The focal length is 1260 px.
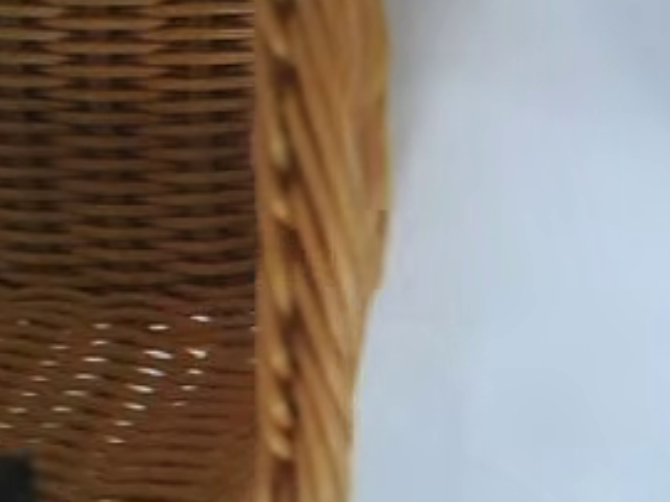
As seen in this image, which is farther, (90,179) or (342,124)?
(90,179)

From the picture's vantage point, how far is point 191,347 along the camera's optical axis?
11.10 inches

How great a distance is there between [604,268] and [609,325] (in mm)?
13

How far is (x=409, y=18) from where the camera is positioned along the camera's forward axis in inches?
10.71

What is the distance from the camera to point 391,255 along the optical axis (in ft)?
0.944

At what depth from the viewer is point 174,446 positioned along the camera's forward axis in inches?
9.85

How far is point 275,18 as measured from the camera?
0.179 metres

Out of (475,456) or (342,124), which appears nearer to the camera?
(342,124)

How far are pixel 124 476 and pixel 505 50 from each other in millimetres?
115

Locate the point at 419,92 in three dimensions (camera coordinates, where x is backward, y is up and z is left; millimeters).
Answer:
(-276, 35, -18)

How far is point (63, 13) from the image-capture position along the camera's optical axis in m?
0.292

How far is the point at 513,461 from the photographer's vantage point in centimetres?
29.0

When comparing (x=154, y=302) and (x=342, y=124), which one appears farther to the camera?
(x=154, y=302)

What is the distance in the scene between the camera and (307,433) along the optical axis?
190mm

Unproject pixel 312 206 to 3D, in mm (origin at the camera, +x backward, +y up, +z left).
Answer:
(-183, 6, 3)

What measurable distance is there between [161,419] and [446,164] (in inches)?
3.17

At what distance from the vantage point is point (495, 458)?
0.291 metres

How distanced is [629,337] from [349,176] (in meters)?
0.113

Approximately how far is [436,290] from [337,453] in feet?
0.324

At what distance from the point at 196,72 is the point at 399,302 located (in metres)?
0.068

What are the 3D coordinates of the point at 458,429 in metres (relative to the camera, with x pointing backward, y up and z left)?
(-0.292, -0.041, -0.028)
